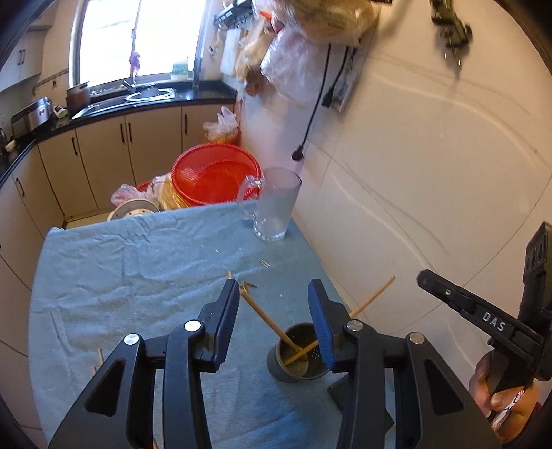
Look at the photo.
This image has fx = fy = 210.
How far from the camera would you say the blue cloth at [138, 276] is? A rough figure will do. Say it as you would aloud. fourteen inches
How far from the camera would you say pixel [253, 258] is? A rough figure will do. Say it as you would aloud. eighteen inches
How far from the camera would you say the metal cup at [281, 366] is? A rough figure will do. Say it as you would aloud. nine inches
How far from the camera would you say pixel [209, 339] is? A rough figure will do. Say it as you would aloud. three inches
